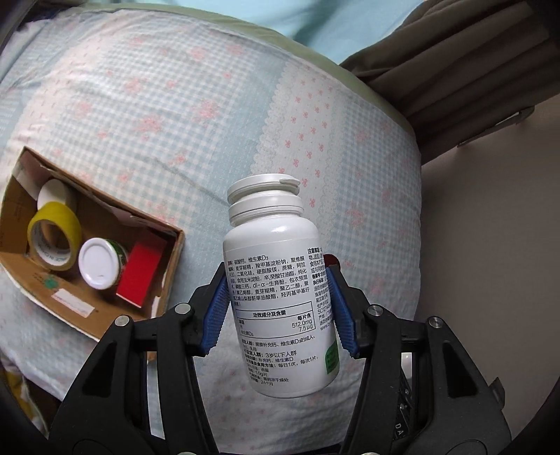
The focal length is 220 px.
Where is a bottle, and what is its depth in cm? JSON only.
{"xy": [280, 280], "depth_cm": 8.1}
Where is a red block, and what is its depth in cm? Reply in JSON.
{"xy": [140, 277], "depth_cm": 23.5}
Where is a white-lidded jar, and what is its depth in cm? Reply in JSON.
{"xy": [99, 263], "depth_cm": 20.4}
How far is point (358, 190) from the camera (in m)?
0.45
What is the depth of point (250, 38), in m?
0.40
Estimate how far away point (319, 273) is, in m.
0.09
